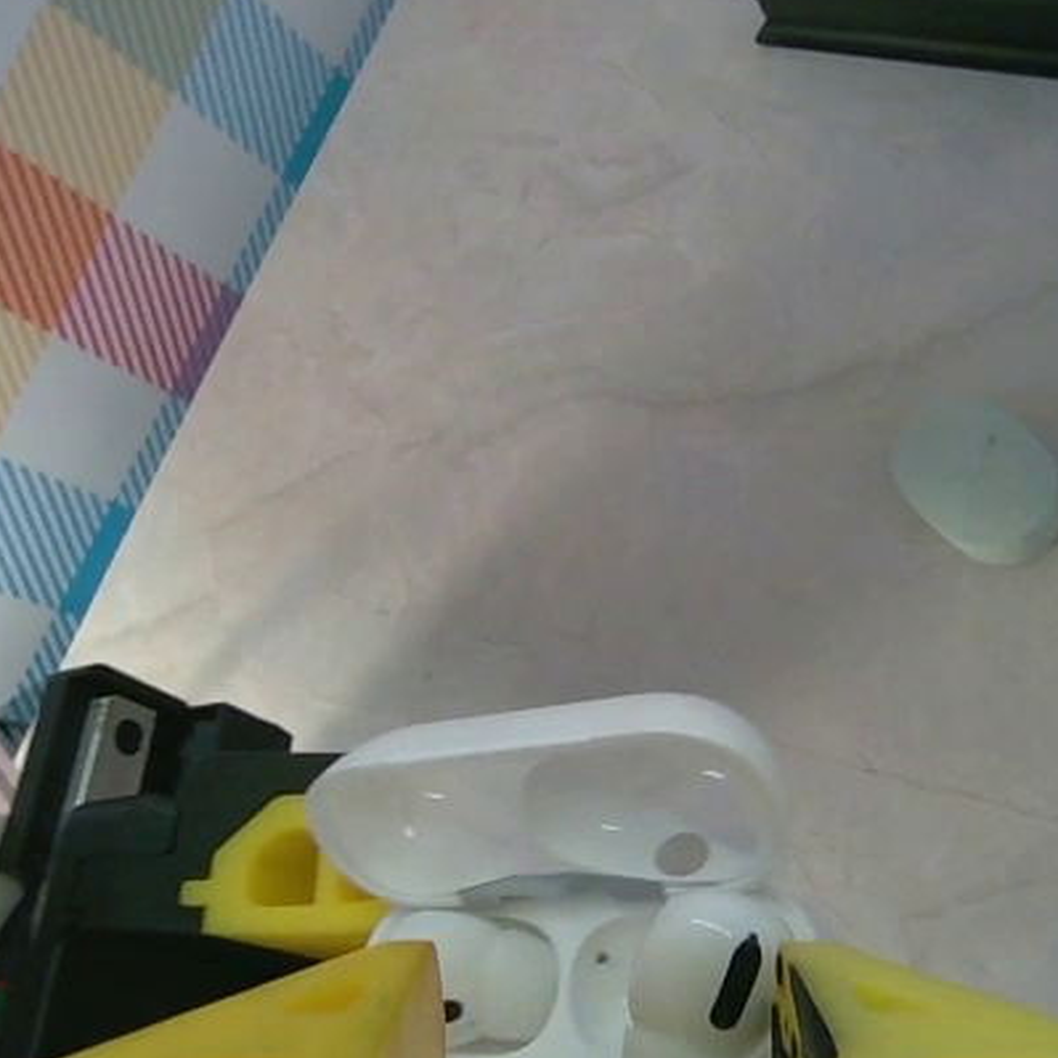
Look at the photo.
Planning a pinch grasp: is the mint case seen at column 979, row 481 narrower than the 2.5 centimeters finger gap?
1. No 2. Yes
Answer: 1
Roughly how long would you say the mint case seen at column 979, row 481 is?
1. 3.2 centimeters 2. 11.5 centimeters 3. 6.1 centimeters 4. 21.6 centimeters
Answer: 3
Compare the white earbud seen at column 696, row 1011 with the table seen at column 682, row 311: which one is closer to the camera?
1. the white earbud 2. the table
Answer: 1
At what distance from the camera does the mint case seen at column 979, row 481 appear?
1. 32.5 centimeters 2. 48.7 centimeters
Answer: 1
